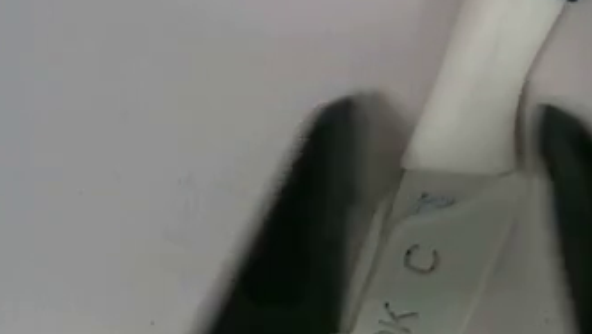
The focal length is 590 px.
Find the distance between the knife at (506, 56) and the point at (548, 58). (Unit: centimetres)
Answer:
1.8 cm.
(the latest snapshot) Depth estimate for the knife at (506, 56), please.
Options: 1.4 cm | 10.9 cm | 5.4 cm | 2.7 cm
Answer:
10.9 cm
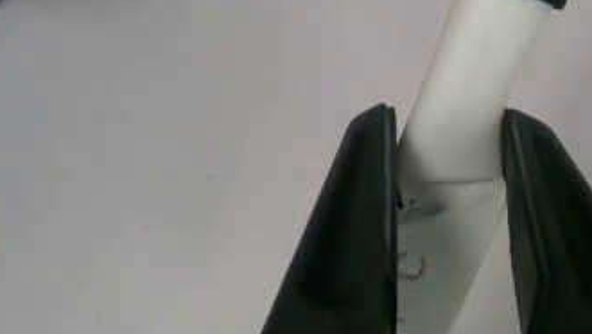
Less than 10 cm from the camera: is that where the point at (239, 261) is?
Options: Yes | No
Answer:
No
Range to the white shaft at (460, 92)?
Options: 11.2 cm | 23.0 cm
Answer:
11.2 cm
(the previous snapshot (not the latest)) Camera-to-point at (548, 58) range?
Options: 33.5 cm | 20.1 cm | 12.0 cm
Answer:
12.0 cm
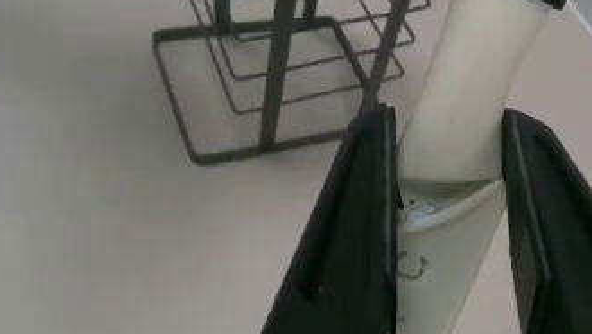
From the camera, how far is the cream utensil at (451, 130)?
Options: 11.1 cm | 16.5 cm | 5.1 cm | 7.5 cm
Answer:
11.1 cm
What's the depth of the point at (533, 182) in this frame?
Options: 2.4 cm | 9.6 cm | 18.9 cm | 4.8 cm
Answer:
9.6 cm
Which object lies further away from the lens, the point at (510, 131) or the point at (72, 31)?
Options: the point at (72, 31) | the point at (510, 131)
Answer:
the point at (72, 31)
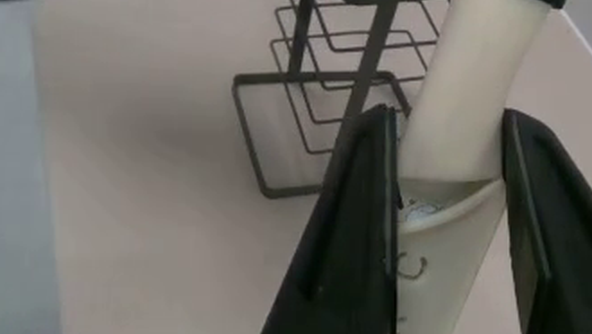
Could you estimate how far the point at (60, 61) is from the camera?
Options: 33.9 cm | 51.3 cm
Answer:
51.3 cm
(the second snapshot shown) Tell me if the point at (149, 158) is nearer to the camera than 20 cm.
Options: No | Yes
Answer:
No
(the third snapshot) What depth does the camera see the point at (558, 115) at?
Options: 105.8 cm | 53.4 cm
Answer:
53.4 cm
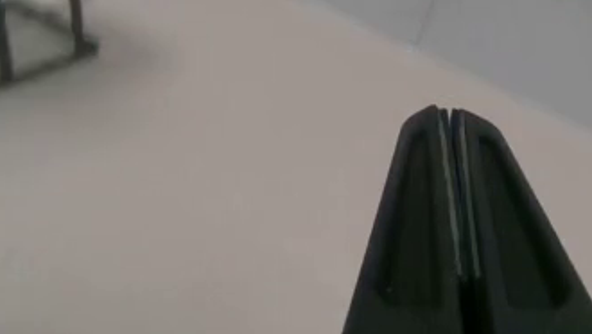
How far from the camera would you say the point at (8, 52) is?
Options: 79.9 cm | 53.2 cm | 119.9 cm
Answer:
53.2 cm
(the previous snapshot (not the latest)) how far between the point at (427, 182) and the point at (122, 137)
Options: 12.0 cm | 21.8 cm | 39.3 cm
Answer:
39.3 cm
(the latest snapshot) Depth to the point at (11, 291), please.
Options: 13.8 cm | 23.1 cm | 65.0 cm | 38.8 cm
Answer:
38.8 cm
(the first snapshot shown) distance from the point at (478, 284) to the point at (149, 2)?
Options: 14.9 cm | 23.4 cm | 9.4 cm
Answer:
9.4 cm
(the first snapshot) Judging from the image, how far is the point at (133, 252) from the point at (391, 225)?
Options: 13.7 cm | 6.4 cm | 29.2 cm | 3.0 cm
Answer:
6.4 cm
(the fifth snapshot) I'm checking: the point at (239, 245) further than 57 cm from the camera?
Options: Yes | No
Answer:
No
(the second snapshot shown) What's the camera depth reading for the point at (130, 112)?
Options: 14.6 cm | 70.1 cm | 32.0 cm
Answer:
32.0 cm
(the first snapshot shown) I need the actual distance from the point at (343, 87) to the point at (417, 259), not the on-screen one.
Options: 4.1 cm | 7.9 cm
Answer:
4.1 cm
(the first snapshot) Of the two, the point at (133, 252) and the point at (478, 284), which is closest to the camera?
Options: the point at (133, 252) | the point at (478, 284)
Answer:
the point at (478, 284)
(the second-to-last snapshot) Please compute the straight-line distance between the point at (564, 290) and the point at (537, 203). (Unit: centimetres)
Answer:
1.9 cm.
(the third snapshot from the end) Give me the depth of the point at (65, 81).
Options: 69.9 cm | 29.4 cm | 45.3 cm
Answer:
45.3 cm
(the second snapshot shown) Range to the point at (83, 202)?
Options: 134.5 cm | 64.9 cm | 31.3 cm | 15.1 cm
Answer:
31.3 cm
